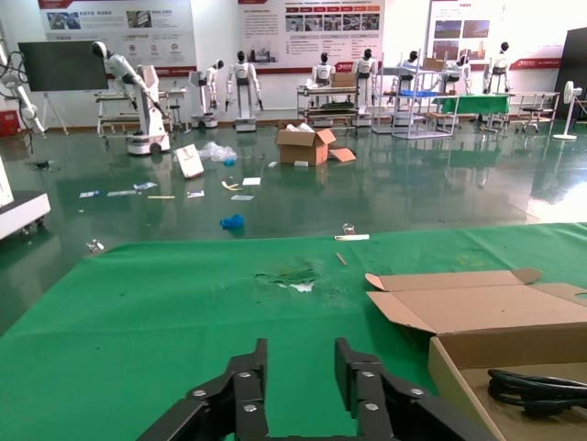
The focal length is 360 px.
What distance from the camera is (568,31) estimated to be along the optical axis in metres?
5.44

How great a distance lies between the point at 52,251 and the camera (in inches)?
91.88

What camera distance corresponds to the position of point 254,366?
14.3cm

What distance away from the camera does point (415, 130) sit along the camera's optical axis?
5.49m

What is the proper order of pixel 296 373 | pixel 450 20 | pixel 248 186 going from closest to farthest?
pixel 296 373
pixel 248 186
pixel 450 20

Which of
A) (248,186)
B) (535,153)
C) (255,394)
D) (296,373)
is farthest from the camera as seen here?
(535,153)

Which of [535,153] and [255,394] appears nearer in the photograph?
[255,394]

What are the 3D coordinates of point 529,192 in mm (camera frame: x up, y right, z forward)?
(237, 2158, 3222)

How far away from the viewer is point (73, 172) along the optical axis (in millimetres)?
4035

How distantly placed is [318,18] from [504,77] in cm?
292.7

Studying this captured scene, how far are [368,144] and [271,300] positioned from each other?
15.921 feet

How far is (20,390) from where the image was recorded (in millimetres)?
389

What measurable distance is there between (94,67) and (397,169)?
4.59 meters

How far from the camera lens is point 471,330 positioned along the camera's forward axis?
0.39 metres

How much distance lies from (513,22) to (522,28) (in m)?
0.18

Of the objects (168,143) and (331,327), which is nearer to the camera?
(331,327)

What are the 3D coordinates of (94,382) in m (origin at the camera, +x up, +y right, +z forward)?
(-0.183, -0.219, 0.397)

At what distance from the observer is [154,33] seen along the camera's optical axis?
5231 mm

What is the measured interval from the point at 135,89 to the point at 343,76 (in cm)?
293.7

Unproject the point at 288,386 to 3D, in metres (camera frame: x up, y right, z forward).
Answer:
(-0.181, -0.003, 0.387)

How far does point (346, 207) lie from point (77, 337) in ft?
8.75

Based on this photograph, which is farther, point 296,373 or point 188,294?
point 188,294

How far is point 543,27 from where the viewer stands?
213.12 inches
